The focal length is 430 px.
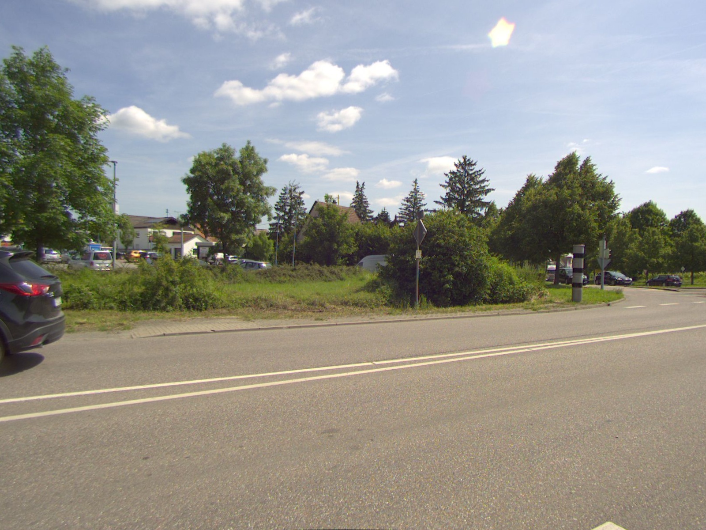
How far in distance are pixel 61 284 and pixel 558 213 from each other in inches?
1251

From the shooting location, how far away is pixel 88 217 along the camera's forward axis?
19175mm

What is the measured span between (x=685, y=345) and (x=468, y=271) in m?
11.7

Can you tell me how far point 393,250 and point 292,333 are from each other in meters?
15.5

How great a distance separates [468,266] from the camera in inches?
795

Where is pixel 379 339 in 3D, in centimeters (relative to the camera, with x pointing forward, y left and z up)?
(839, -51, -139)

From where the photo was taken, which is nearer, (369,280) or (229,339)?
(229,339)

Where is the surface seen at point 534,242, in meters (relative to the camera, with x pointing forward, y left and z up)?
(34.12, -14.15, 1.71)

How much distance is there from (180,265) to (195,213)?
11.4m

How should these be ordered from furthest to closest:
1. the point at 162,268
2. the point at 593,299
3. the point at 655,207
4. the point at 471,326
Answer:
the point at 655,207, the point at 593,299, the point at 162,268, the point at 471,326

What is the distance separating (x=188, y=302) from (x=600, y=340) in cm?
1201

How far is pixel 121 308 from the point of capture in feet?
43.7

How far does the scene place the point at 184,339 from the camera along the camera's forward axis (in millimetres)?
8161

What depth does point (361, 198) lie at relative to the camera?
7180cm

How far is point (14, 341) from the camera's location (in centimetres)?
543

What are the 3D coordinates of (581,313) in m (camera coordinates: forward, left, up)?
(13.95, -7.28, -1.50)

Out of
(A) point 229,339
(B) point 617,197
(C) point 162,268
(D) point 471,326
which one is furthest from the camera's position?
(B) point 617,197

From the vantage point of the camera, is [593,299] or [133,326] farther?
[593,299]

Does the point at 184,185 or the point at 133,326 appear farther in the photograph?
the point at 184,185

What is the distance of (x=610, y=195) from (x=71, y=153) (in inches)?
1339

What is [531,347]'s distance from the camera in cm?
800

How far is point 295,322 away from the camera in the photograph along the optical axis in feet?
33.7

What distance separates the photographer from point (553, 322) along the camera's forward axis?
11835 millimetres
